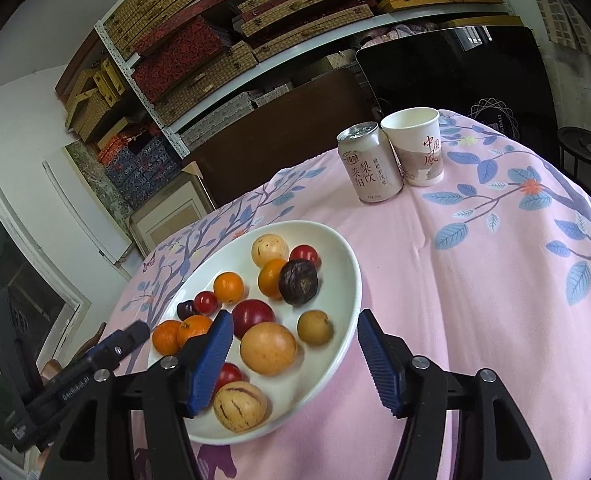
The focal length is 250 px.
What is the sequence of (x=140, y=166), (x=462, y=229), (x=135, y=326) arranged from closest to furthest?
(x=135, y=326)
(x=462, y=229)
(x=140, y=166)

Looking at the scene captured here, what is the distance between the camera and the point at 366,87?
2.794 ft

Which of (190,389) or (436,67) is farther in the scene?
(436,67)

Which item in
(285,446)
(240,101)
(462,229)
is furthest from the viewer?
(240,101)

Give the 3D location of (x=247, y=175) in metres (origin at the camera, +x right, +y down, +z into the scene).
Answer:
(-0.221, -0.300, 1.110)

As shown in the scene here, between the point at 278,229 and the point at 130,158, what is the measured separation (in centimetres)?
139.4

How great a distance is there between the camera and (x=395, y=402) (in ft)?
0.203

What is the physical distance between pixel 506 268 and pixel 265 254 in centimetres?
23.9

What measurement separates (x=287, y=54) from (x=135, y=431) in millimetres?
1195

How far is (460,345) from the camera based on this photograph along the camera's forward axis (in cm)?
12.7

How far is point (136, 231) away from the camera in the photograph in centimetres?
129.2

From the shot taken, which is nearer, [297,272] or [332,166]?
[297,272]

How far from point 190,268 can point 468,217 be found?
0.431 m

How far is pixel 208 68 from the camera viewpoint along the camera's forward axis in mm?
827

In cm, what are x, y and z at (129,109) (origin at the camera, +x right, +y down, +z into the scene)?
(-103.7, -83.1, 112.6)

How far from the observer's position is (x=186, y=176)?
110.2 cm

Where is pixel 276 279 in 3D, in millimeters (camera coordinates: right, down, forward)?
(-18, 37, 229)

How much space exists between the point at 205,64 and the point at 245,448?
1194mm

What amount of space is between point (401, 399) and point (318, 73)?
1159 mm

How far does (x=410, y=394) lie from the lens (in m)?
0.061

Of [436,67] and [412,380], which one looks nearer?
[412,380]

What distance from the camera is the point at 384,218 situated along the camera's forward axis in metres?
0.269

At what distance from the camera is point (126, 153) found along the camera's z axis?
1.167 m
